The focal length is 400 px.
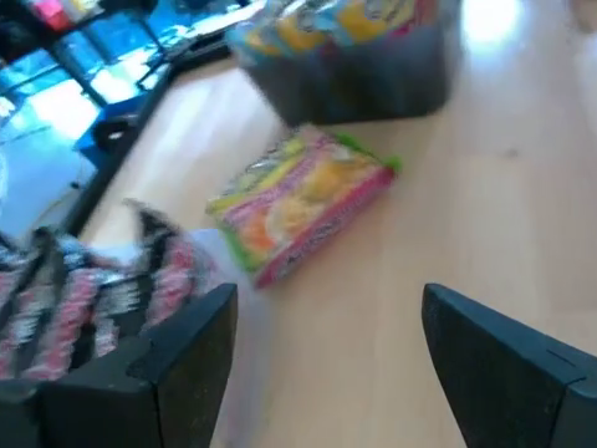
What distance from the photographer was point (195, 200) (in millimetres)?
430

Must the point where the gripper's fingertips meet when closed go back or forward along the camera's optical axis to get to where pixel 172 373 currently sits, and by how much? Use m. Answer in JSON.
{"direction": "back", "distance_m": 0.046}

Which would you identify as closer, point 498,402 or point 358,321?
point 498,402

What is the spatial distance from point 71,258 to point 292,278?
6.05 inches

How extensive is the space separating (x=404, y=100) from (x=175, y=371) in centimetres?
33.6

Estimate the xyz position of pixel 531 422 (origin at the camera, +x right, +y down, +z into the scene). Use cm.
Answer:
(3.7, 3.2, 6.4)

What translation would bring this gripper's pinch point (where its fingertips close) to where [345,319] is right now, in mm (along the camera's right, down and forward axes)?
(23, 44, 161)

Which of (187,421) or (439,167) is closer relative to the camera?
(187,421)

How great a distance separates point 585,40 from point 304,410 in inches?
14.34

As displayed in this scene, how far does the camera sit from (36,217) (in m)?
2.43

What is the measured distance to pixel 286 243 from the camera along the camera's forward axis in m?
0.29

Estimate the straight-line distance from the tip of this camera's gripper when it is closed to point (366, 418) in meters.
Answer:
0.15

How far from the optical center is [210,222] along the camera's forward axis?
1.302 ft

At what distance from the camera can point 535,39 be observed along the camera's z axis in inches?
14.22

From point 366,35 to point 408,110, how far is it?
0.08m

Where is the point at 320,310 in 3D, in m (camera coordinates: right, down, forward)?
(0.015, 0.061, 0.282)

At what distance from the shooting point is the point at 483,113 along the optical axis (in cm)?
33.3

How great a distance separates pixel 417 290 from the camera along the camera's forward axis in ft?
0.86

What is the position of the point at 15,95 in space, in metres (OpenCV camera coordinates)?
(-2.586, -1.177, 3.606)

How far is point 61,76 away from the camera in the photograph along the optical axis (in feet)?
11.61

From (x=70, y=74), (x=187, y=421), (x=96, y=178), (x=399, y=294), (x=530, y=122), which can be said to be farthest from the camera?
(x=70, y=74)

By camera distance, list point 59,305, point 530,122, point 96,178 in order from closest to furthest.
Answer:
1. point 59,305
2. point 530,122
3. point 96,178

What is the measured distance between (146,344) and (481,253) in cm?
23.8

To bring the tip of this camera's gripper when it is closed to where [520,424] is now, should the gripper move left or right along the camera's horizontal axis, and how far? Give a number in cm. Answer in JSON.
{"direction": "right", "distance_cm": 2.9}

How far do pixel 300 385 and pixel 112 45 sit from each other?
3.93 m

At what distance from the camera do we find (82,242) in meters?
0.48
